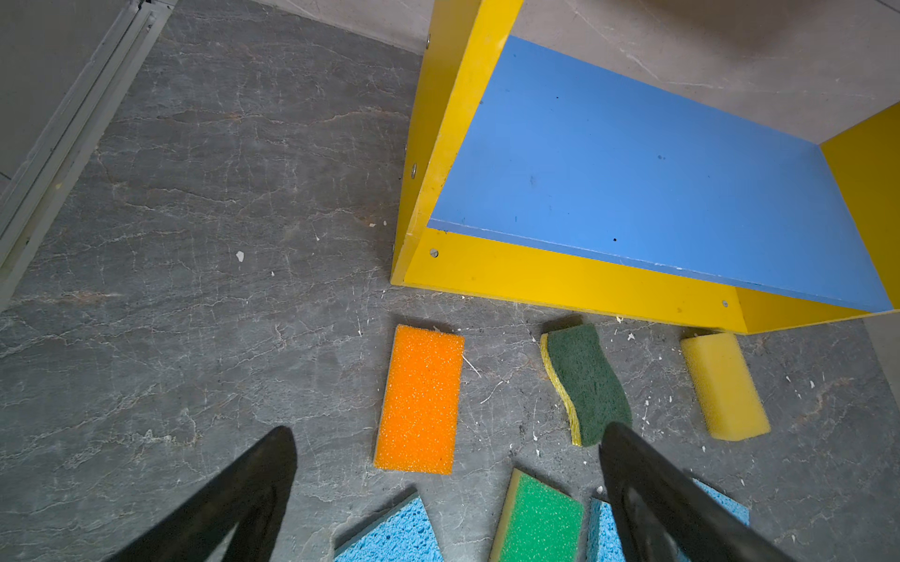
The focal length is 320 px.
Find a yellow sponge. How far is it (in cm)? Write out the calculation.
Pixel: (717, 366)
Edge pixels: (697, 395), (750, 378)
Apparent span = √((750 − 697)² + (395 − 378)²) = 56 px
Actual span ≈ 6.9 cm
Depth = focal length × actual span / apparent span = 320 × 6.9 / 56 = 39.4 cm
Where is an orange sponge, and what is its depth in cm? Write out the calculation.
Pixel: (417, 432)
Edge pixels: (384, 395), (457, 405)
Apparent span = √((457 − 384)² + (405 − 395)²) = 74 px
Actual span ≈ 6.8 cm
Depth = focal length × actual span / apparent span = 320 × 6.8 / 74 = 29.4 cm
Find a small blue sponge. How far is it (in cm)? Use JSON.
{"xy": [398, 539], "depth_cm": 25.6}
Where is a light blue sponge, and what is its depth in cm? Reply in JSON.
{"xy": [598, 535], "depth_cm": 29.6}
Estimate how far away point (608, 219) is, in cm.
25.4
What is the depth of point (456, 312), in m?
0.346
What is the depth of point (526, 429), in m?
0.326
